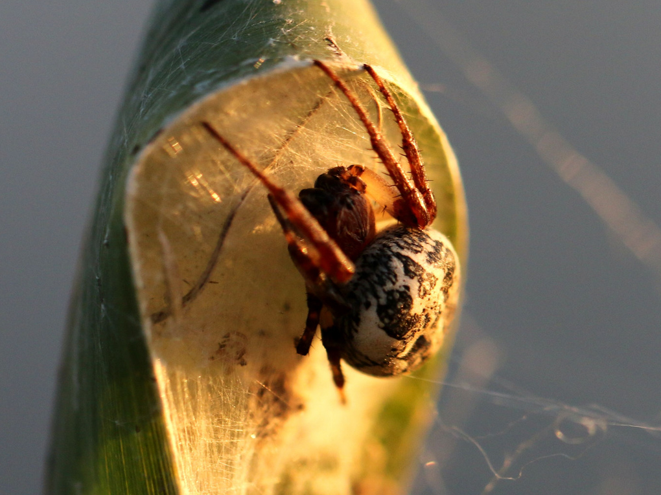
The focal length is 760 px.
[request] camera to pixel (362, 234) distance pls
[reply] It's about 3.7 cm away.
